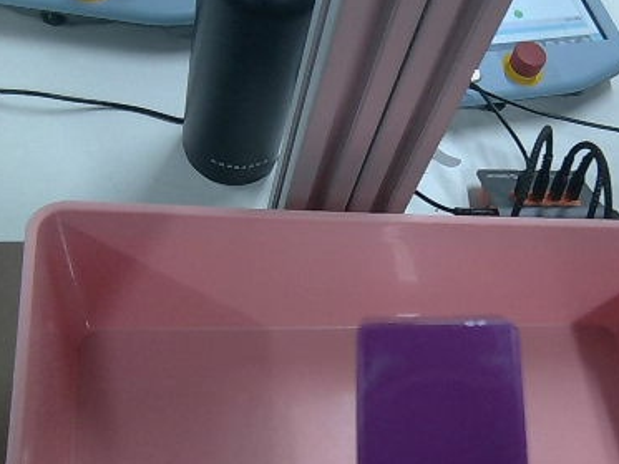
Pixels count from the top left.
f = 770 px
Prompt: How much further away from here is pixel (17, 257) than pixel (372, 216)? (Unit: centimeters)
Response: 7.5 cm

Prompt: Range to pixel (78, 244)? (Unit: centimeters)
Response: 32.8 cm

Prompt: In this picture, how far from the camera is pixel (243, 430)? (Unit: centimeters)
Response: 37.7 cm

Prompt: Give me the depth of pixel (573, 259). (Unit: centimeters)
Response: 37.9 cm

